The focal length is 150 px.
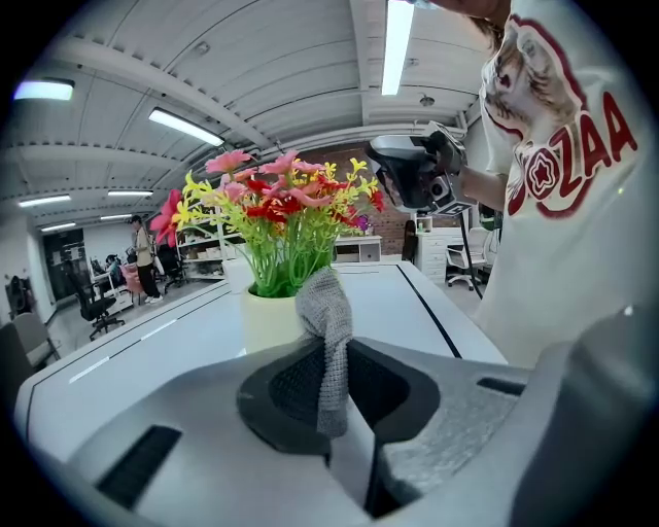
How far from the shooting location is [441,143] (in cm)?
17.5

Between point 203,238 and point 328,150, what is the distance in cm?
345.2

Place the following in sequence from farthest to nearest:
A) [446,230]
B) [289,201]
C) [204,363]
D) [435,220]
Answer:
[435,220] → [446,230] → [204,363] → [289,201]

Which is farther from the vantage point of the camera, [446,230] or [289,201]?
[446,230]

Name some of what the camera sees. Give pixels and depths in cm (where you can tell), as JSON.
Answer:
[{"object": "grey cloth", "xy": [326, 313]}, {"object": "pot", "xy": [270, 322], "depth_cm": 11.3}]

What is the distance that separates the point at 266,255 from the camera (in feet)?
0.392

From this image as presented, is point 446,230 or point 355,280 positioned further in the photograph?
point 446,230

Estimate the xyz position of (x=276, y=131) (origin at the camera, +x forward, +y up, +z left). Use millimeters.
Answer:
(2404, 2538, 1069)

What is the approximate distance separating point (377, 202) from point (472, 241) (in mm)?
2629

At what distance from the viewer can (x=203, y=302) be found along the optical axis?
0.302 metres

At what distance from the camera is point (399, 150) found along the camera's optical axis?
17.3cm

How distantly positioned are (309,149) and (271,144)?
89.3 cm

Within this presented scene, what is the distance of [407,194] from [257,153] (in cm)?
352.2

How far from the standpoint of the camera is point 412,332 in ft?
0.558

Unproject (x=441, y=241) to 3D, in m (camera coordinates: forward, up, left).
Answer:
(2.104, 0.313, -1.690)

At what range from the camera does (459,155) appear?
17.2 cm

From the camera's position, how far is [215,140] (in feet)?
5.600

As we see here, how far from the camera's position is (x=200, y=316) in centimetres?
23.8
